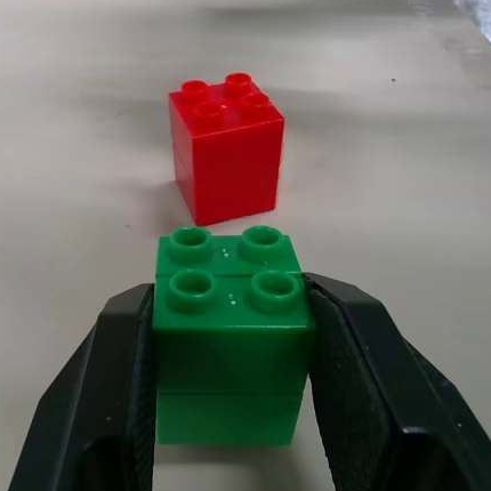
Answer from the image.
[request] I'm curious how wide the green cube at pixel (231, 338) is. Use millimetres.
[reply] ~29 millimetres
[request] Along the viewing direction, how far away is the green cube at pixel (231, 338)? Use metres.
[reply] ~0.083 metres
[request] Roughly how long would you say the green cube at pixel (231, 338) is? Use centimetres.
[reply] ~4.7 centimetres
